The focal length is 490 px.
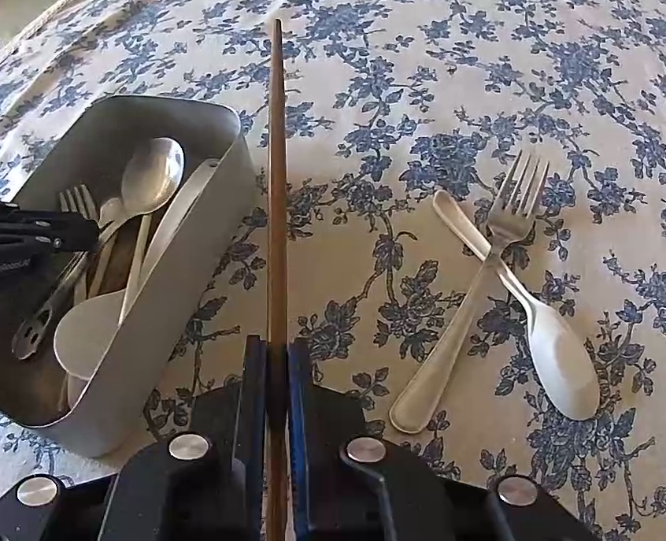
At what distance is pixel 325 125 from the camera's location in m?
0.34

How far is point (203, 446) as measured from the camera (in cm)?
7.8

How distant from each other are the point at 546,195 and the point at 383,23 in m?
0.24

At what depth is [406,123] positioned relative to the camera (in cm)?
33.3

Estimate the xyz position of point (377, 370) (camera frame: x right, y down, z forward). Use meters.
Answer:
(0.022, 0.049, 0.237)

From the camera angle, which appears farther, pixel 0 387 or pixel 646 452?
pixel 0 387

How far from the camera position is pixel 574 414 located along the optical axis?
212 mm

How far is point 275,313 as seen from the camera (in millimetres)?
137

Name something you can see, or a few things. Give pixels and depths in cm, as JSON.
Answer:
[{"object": "tray", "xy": [193, 270], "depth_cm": 24.5}, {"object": "blue floral tablecloth", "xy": [594, 97], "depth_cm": 34.1}, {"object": "metal fork", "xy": [476, 286], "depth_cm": 25.7}, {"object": "white spoon", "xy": [539, 325], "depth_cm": 22.6}, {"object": "dark wooden chopstick", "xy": [277, 191], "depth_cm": 15.6}]

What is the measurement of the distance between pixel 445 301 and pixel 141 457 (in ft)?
0.67

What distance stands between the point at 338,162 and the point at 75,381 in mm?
211

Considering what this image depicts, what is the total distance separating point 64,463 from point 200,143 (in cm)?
21.6

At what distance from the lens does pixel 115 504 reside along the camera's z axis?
0.205ft

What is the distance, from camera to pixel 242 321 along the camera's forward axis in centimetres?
25.5

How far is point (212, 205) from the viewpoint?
247 mm

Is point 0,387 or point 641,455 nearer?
point 641,455

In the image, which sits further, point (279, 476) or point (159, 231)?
point (159, 231)

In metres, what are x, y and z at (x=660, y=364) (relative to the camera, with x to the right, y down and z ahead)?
(0.184, 0.055, 0.223)
